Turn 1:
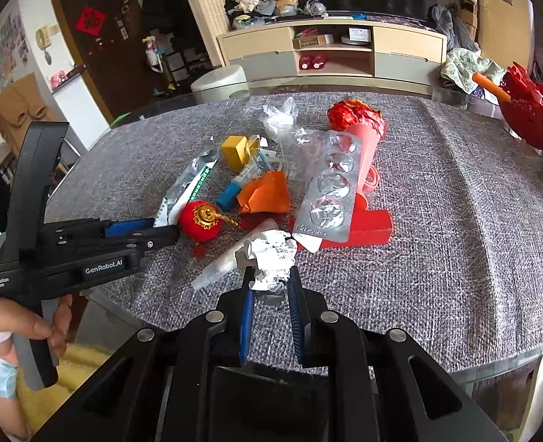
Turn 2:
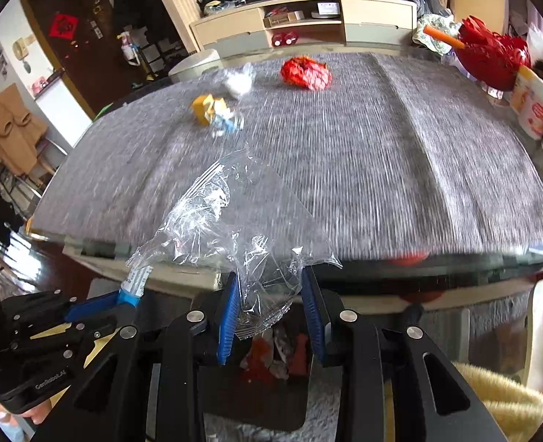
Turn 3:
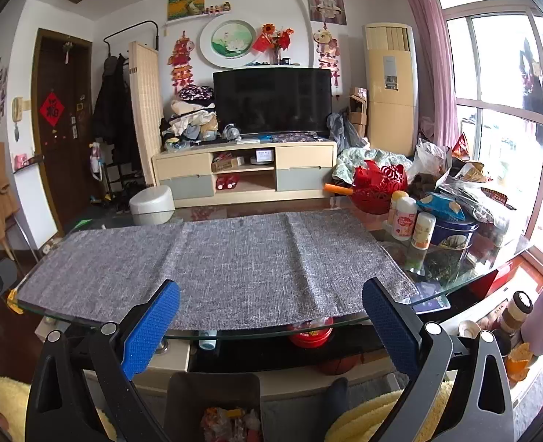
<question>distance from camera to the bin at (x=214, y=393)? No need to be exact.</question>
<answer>The camera sees the bin at (x=214, y=393) at a depth of 34 centimetres.</answer>
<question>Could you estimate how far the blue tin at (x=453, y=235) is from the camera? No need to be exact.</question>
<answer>The depth at the blue tin at (x=453, y=235) is 44 centimetres.</answer>
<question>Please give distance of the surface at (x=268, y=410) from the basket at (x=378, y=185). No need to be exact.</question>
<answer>The actual distance between the surface at (x=268, y=410) and the basket at (x=378, y=185) is close to 73 centimetres.</answer>
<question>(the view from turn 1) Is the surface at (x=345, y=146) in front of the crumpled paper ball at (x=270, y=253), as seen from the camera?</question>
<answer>No</answer>
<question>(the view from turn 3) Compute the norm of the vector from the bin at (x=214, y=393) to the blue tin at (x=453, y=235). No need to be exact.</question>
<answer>The distance of the bin at (x=214, y=393) from the blue tin at (x=453, y=235) is about 66 centimetres.</answer>
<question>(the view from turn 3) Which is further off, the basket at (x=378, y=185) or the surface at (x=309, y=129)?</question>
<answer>Between the basket at (x=378, y=185) and the surface at (x=309, y=129), the more distant from the lens is the surface at (x=309, y=129).</answer>
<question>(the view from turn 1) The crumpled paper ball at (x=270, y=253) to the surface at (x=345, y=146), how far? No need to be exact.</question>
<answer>Going straight from the crumpled paper ball at (x=270, y=253) to the surface at (x=345, y=146) covers 12 centimetres.</answer>
